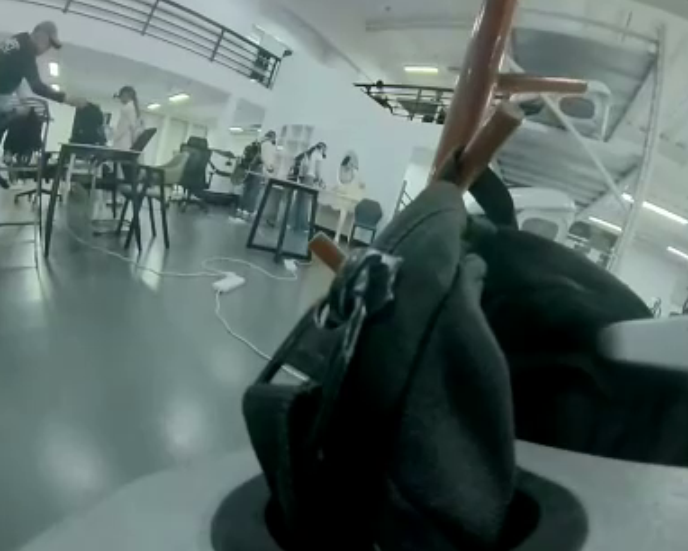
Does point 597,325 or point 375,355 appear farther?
point 597,325

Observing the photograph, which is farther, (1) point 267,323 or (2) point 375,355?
(1) point 267,323

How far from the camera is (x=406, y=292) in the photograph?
72 millimetres

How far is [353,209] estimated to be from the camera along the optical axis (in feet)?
13.99

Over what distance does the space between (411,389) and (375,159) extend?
4.84m

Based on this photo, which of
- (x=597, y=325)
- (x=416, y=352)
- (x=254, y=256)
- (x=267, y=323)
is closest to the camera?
(x=416, y=352)

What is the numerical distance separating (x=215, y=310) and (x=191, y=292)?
26.6 cm

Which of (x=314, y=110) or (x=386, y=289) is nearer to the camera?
(x=386, y=289)

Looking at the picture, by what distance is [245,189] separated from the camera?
434.4 centimetres

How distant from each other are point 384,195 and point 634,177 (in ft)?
13.11

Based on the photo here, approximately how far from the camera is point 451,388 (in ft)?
0.19

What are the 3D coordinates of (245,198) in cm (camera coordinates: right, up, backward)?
(-160.2, 123.6, -434.0)

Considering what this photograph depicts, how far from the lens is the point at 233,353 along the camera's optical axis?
1.13 meters

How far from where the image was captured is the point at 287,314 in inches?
63.15

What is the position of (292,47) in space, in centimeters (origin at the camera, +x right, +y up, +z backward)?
(-129.8, 497.2, -508.5)

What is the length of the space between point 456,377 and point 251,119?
20.986 feet

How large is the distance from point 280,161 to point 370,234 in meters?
2.06

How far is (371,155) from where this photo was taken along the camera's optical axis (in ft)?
14.58

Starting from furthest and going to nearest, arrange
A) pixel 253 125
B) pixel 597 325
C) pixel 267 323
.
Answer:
1. pixel 253 125
2. pixel 267 323
3. pixel 597 325

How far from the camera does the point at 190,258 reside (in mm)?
2074

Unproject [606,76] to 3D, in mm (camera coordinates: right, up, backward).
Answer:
(988, 836, -637)

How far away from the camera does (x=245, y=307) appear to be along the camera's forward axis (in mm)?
1565

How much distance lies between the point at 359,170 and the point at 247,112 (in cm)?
279.3
